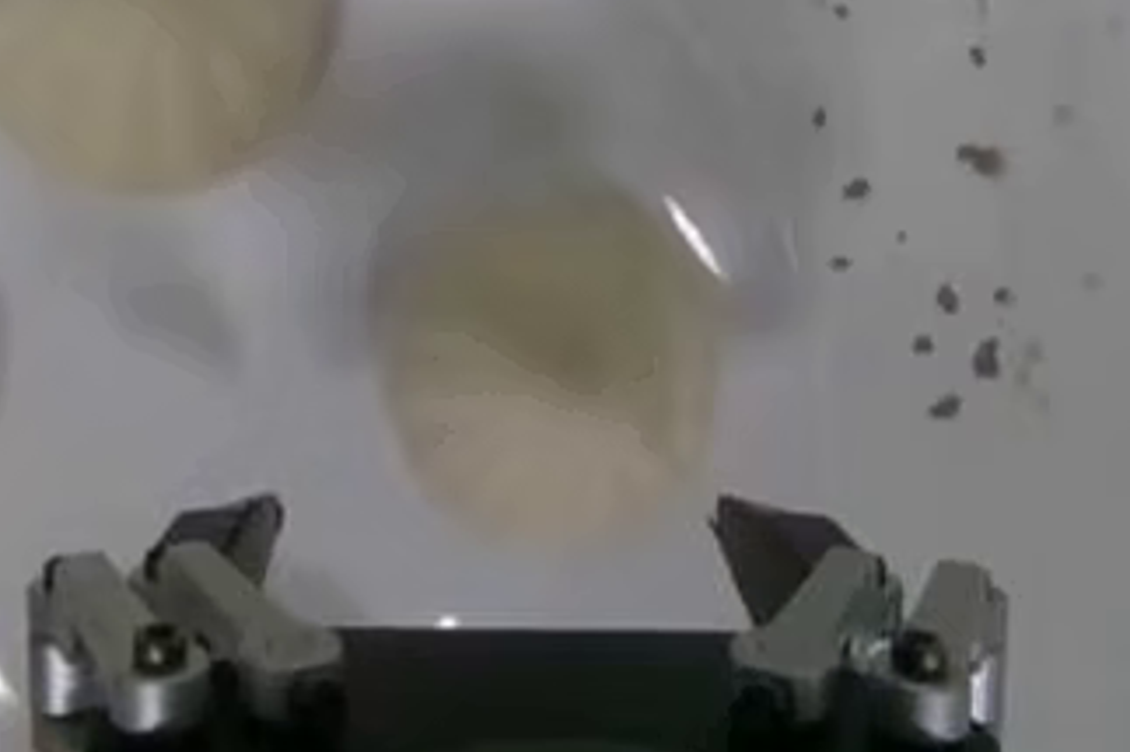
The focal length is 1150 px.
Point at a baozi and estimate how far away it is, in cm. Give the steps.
Position in the image: (551, 358)
Edge pixels: (517, 180), (589, 540)
Span in pixels = √((589 − 517)² + (540 − 180)²) = 367 px
True span ≈ 9.1 cm
Depth = focal length × true span ÷ span in pixels = 1150 × 9.1 ÷ 367 = 28.5 cm
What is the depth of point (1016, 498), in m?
0.308
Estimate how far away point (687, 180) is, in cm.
29.2
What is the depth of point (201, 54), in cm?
27.0
